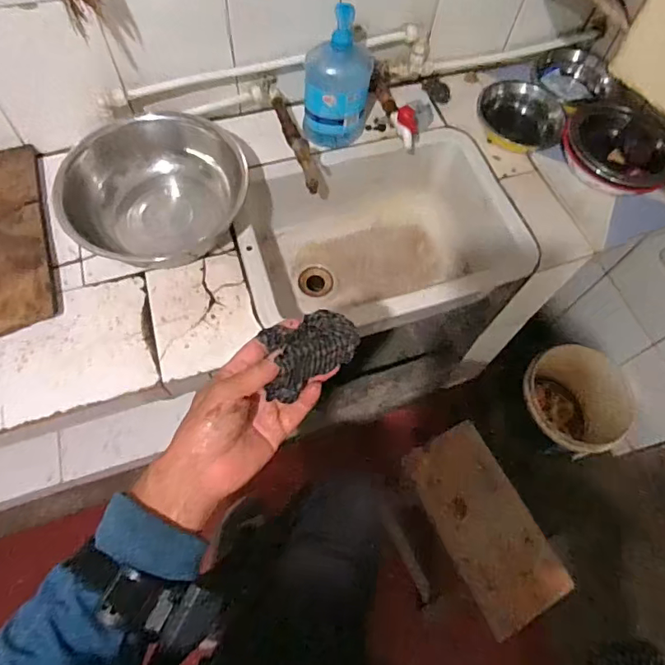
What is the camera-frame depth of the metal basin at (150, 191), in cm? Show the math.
Edge pixels: (52, 189), (248, 189)
Actual size across the line of sight ~ 33.9 cm
Size in pixels = 248 - 52 = 196 px
Focal length ~ 500 px
Distance from the camera = focal length * actual size / size in pixels = 500 * 33.9 / 196 = 86.5 cm
